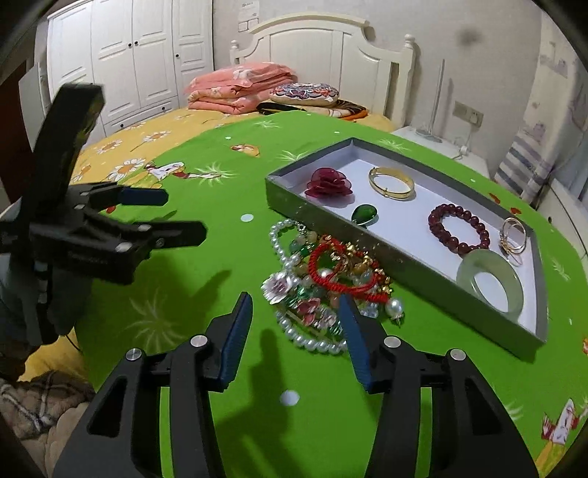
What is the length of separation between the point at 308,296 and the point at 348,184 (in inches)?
5.40

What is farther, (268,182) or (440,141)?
(440,141)

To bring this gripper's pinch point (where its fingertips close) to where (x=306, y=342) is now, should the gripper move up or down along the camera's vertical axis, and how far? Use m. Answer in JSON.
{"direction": "down", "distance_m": 0.023}

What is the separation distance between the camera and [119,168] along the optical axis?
71.2 cm

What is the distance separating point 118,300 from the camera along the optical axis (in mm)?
144

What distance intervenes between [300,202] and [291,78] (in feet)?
5.107

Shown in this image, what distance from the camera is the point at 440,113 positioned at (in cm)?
90.8

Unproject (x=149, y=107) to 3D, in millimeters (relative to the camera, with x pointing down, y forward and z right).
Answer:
(-1278, 1520, -1384)

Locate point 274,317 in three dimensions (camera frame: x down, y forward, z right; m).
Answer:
(0.049, 0.144, -0.014)

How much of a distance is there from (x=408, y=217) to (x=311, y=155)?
12.6 cm

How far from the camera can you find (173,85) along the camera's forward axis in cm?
157.1

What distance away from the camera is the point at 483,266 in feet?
0.518

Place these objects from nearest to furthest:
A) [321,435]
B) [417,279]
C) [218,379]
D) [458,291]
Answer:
[218,379] → [321,435] → [458,291] → [417,279]

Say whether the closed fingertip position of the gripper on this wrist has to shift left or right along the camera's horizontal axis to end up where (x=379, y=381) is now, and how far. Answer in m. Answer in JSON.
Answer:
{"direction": "right", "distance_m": 0.025}

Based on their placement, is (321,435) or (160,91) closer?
(321,435)

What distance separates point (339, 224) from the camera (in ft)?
0.557

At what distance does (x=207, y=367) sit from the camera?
0.206 feet

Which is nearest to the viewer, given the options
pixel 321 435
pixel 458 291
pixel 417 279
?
pixel 321 435

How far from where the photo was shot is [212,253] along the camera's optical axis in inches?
7.20

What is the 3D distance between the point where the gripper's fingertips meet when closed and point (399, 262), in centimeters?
7.8

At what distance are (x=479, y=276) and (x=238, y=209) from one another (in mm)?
246

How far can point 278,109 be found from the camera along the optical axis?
3.256ft

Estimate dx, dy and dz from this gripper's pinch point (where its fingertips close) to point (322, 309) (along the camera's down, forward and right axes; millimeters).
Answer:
(4, 6, 15)

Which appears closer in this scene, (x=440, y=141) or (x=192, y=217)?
(x=192, y=217)

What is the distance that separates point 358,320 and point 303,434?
75 mm

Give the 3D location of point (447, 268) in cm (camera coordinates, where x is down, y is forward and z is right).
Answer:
(2.3, 16.7, 13.3)

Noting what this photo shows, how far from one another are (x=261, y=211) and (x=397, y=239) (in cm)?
13.3
